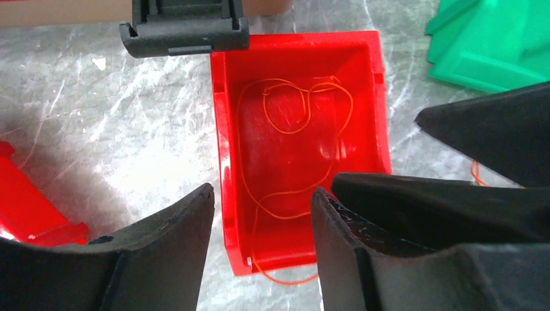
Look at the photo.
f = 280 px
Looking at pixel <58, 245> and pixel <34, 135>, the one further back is pixel <34, 135>.
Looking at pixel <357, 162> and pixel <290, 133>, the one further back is pixel <290, 133>.
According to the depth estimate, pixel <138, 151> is 25.2 cm from the camera.
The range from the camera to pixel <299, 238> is 24.2 cm.
